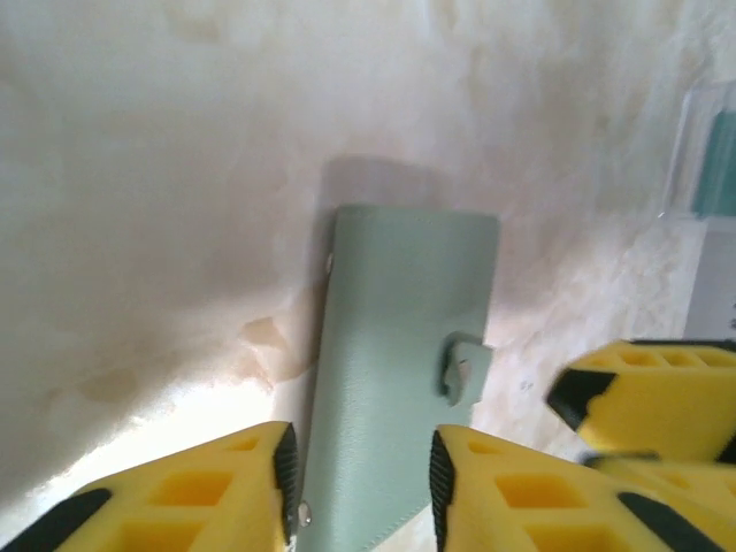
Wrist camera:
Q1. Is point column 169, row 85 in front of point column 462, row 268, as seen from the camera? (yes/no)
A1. yes

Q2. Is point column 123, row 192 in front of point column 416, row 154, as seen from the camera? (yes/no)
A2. yes

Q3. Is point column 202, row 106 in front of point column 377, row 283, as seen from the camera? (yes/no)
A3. yes

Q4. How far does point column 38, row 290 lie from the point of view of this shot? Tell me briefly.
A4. About 8.2cm from the camera.

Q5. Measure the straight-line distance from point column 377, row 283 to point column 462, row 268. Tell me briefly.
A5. Around 3.7cm.

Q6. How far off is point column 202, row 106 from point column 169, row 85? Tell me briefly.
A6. About 0.8cm apart.

